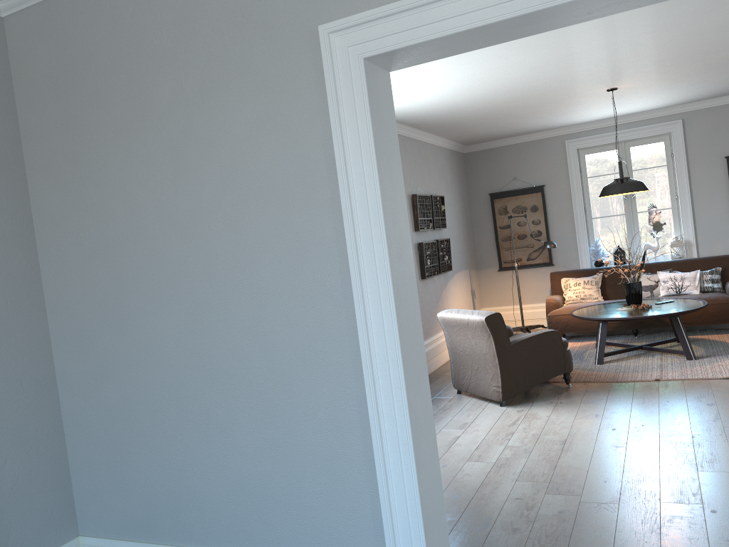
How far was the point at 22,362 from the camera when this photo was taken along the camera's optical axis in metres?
2.66

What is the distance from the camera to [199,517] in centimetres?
251

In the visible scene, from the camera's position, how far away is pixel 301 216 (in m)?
2.20

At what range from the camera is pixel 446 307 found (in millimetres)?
7822

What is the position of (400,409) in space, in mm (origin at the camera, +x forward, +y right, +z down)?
(2087, 119, 462)

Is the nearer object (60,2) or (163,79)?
(163,79)

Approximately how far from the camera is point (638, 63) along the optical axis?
5.48m

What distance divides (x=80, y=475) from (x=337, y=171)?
6.02 feet

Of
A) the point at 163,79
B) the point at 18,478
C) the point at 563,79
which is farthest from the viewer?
the point at 563,79

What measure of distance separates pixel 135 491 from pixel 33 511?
0.43m

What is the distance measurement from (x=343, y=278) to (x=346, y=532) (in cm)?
90

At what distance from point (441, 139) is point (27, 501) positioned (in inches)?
260

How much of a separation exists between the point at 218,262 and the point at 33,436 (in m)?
1.16

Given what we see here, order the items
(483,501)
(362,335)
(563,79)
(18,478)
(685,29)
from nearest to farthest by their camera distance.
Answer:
(362,335) → (18,478) → (483,501) → (685,29) → (563,79)

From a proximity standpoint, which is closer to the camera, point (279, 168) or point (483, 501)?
point (279, 168)

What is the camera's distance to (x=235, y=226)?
7.61 feet

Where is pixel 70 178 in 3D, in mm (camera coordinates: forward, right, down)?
(2651, -1233, -382)

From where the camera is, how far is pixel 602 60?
519 cm

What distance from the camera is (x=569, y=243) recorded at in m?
8.76

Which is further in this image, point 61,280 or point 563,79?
point 563,79

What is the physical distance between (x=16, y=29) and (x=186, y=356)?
160cm

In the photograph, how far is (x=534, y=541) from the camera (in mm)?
2945

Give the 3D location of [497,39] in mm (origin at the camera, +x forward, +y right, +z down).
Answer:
(2024, 426, -736)
